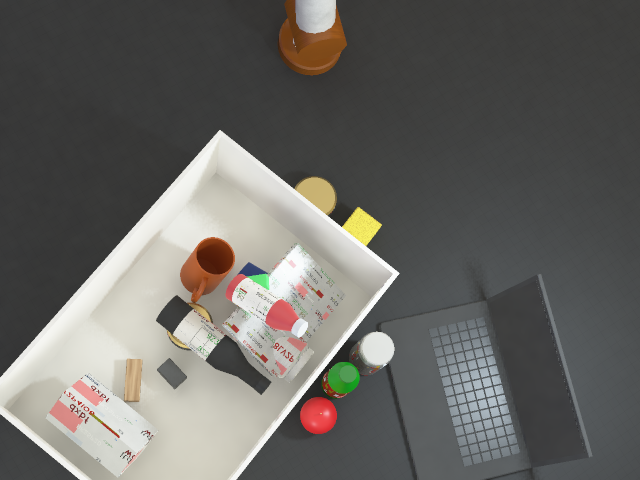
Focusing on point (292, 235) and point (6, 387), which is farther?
point (292, 235)

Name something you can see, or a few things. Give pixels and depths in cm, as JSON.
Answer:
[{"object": "bottle", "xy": [209, 342], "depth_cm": 199.9}, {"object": "book", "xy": [296, 289], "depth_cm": 204.9}]

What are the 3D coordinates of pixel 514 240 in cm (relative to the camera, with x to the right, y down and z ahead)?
(38.3, 0.1, 222.3)

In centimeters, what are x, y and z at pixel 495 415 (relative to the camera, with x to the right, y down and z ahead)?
(33.0, 33.0, 212.2)

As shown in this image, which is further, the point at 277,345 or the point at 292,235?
the point at 292,235

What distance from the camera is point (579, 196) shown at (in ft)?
7.421

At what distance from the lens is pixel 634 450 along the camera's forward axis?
215.3 cm

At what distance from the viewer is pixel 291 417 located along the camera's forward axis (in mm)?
2086

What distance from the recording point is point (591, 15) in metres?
2.362

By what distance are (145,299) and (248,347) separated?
0.763 feet

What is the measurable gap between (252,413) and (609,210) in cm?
82.1

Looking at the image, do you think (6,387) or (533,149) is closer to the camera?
(6,387)

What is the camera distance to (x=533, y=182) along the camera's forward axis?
2.257m

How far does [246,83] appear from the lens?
2230mm

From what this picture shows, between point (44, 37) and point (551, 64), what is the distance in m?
1.021

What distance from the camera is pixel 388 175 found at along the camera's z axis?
2.222 m

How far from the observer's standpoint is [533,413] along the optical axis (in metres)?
2.073

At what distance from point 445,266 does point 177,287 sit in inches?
20.39
